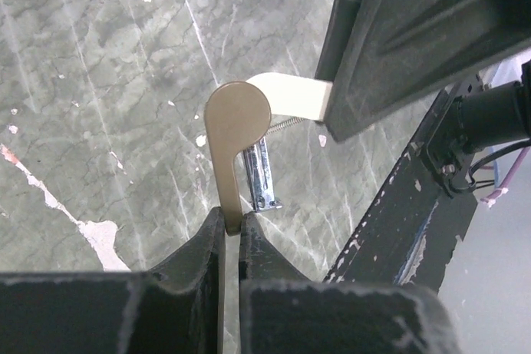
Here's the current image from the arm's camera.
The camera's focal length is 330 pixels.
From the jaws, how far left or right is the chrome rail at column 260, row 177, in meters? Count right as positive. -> 0.010
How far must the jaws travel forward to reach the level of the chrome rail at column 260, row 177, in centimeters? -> 1.1
